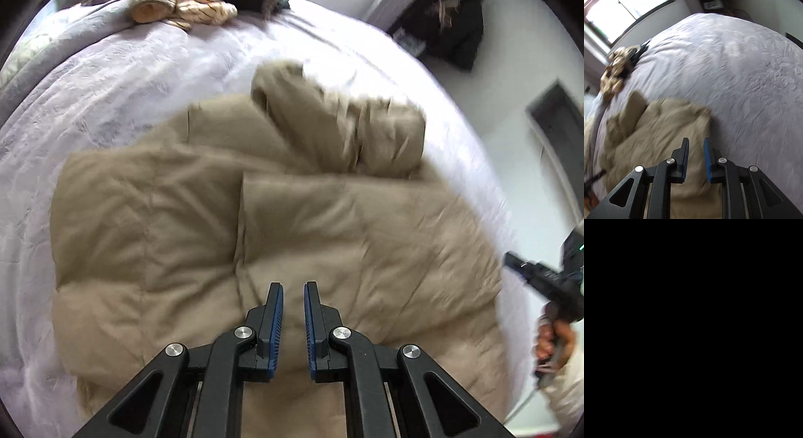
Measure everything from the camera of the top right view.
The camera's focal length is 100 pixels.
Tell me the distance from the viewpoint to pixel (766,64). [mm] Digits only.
194
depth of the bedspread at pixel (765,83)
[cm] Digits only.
17.8
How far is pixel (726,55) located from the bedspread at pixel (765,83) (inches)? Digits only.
6.0
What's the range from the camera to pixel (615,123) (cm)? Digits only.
28.5
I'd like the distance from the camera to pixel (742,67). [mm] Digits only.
227
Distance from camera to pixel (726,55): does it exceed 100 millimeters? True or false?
True
